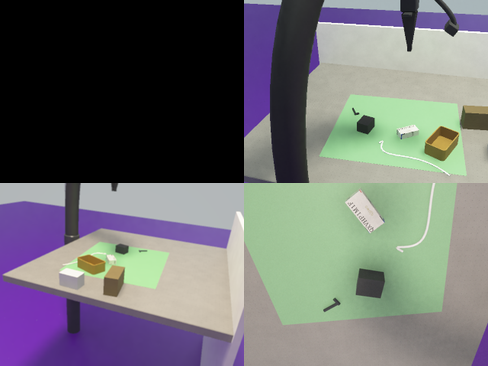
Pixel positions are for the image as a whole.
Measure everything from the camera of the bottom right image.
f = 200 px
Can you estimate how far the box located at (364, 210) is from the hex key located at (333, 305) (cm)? ~24 centimetres
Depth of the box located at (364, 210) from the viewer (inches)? ~13 inches
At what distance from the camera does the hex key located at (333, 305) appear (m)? ~0.47 metres
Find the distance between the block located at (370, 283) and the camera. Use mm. ~403 millimetres
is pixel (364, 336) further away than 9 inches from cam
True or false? true
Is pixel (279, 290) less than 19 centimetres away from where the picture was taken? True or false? false
